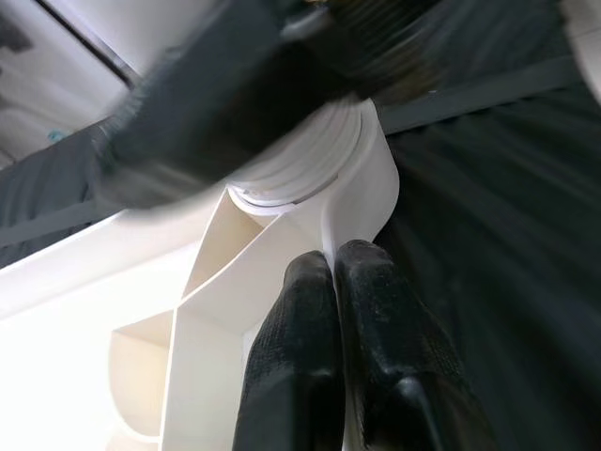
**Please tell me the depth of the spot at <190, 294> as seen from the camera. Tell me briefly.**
The camera sees the spot at <190, 294> at a depth of 5.1 inches.

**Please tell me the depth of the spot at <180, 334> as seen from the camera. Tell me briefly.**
The camera sees the spot at <180, 334> at a depth of 5.0 inches.

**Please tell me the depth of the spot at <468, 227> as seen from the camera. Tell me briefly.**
The camera sees the spot at <468, 227> at a depth of 5.5 inches.

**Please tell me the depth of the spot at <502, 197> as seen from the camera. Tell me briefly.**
The camera sees the spot at <502, 197> at a depth of 5.6 inches.

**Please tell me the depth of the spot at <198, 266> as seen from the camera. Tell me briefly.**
The camera sees the spot at <198, 266> at a depth of 5.7 inches.

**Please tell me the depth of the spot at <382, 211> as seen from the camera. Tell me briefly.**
The camera sees the spot at <382, 211> at a depth of 5.7 inches.

